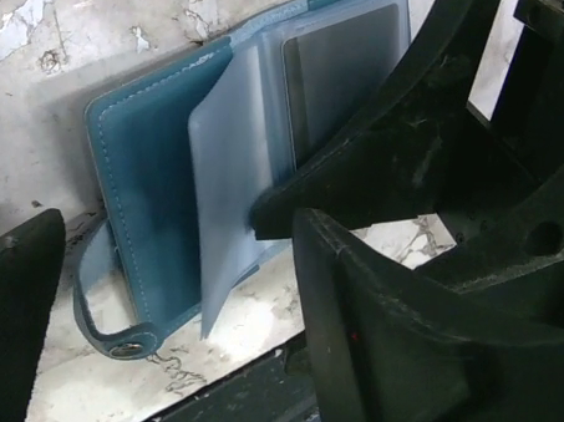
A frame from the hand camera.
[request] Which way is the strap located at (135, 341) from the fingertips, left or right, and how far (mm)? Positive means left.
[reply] 18
